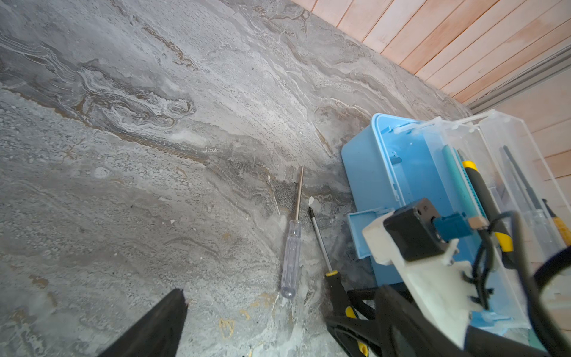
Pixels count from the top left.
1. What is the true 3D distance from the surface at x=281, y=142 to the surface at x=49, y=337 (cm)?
about 25.5 cm
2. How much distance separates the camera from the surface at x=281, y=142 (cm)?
about 26.9 cm
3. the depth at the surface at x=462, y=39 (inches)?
about 19.4 in
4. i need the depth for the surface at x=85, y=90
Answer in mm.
about 190 mm
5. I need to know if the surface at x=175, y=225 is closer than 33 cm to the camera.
yes
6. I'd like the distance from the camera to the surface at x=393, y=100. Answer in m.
about 0.439 m
